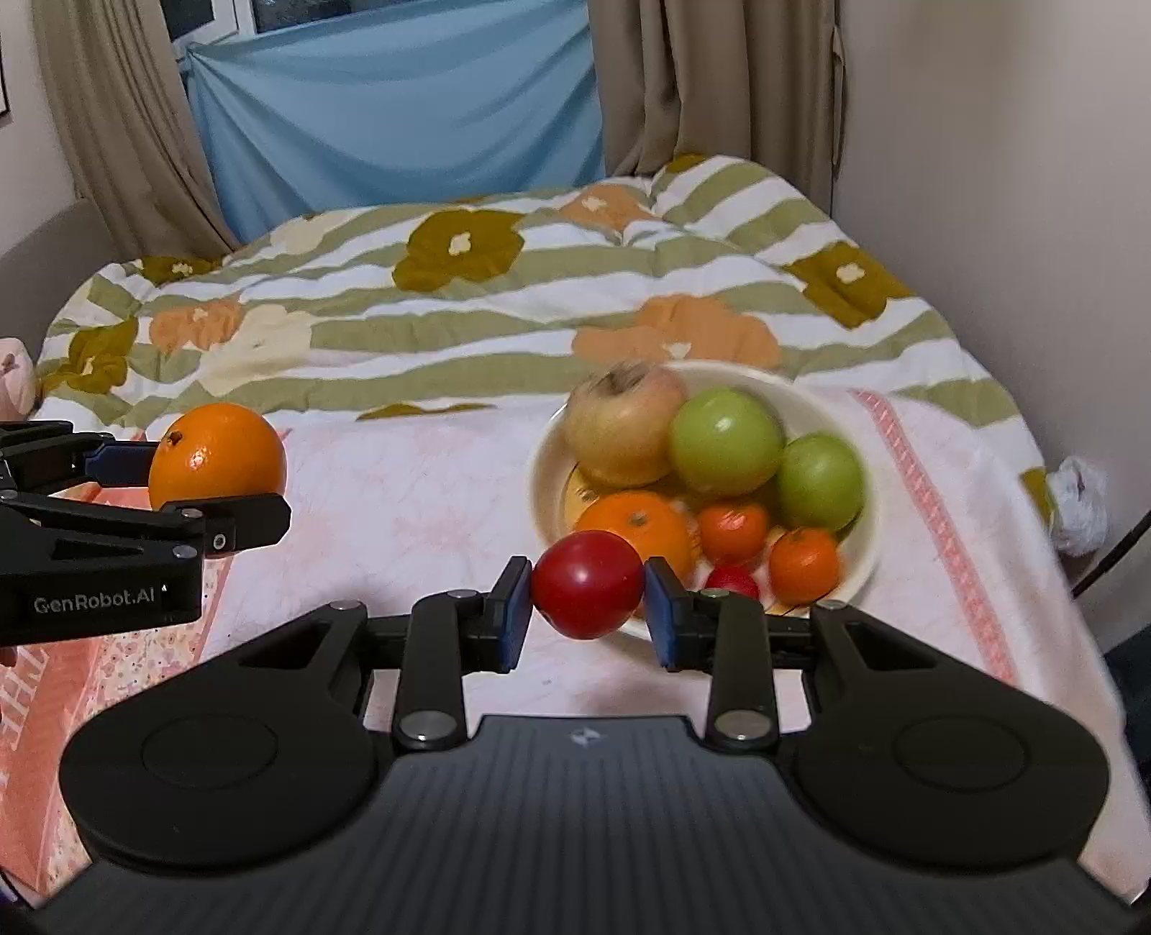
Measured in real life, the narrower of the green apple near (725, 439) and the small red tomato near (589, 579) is the small red tomato.
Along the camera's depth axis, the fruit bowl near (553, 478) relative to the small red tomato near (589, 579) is farther.
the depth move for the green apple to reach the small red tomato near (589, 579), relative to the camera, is closer
